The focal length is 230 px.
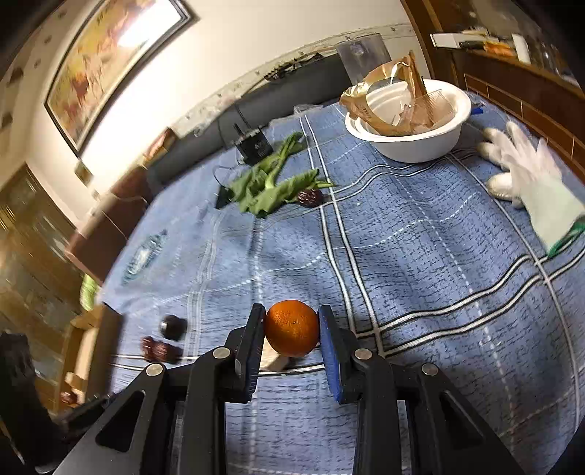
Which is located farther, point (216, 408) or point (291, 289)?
point (291, 289)

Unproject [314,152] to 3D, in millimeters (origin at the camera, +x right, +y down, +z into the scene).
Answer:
(39, -154, 321)

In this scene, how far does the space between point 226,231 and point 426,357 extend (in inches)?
10.10

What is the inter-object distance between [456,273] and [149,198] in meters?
1.959

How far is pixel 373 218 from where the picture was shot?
180mm

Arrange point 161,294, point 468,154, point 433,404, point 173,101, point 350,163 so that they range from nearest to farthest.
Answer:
point 433,404, point 468,154, point 350,163, point 161,294, point 173,101

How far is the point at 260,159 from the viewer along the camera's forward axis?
0.393m

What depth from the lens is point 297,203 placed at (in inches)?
9.83

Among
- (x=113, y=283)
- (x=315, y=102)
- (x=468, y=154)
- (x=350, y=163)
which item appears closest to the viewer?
(x=468, y=154)

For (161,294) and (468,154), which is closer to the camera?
(468,154)

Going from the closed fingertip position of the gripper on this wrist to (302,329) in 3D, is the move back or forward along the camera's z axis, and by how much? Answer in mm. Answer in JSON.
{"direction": "back", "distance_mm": 22}

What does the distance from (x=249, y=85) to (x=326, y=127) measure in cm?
115.7

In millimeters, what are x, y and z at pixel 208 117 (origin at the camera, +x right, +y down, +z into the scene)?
(-496, -831, 1145)

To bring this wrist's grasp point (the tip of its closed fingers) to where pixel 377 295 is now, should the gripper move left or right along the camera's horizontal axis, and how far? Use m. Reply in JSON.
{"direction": "right", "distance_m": 0.057}

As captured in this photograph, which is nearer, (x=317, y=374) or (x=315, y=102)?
(x=317, y=374)

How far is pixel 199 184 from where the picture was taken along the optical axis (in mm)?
502

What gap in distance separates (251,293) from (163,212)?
46.0cm

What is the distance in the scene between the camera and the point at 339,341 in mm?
87

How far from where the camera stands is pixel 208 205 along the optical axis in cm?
37.6

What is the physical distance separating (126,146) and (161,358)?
2.125 meters

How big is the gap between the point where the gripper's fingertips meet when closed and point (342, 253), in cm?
6.9

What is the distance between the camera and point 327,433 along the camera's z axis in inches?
3.78

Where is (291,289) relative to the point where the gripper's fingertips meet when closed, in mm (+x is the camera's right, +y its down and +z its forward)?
(1, -7, 45)

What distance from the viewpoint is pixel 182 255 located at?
30.5cm

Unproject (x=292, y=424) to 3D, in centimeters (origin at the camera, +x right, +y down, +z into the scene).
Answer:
(0.2, 10.5, 10.8)

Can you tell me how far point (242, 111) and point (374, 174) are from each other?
1.163 m

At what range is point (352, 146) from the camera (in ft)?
0.893
